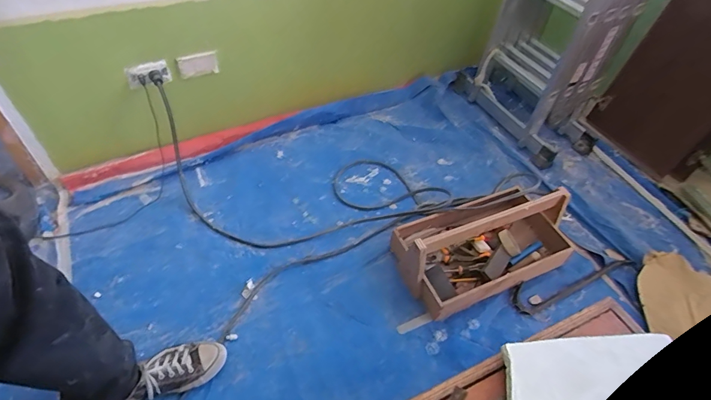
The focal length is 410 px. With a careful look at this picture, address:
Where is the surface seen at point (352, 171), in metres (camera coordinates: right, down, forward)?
(-0.012, -0.100, 1.455)

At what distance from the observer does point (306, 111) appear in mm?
1547

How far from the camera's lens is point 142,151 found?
1317mm

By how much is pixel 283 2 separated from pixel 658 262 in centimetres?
134.0

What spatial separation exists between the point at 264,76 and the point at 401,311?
0.881 metres

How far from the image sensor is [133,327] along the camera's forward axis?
103.0 centimetres

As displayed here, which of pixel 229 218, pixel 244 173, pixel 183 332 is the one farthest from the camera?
pixel 244 173

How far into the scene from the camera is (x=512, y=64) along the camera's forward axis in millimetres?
1546

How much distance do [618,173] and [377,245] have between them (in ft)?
3.017

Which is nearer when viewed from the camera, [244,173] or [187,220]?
[187,220]

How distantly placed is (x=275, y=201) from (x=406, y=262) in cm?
48.9

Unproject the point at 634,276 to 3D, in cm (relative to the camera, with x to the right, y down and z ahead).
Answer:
(80.3, 22.0, 118.6)

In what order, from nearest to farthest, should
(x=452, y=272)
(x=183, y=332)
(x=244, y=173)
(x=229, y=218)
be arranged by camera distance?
1. (x=183, y=332)
2. (x=452, y=272)
3. (x=229, y=218)
4. (x=244, y=173)

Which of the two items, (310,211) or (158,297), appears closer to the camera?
(158,297)

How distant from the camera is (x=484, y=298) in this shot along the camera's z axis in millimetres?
1125

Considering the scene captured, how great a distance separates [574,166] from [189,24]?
4.555 ft

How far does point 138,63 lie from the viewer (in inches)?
47.88

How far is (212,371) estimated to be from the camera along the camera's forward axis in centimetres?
95.1

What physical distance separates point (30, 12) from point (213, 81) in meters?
0.479

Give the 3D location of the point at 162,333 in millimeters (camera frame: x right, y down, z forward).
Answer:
(-483, 333, 1031)

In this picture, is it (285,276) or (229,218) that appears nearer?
(285,276)

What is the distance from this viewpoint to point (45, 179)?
131.3cm

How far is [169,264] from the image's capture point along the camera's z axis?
116.6cm
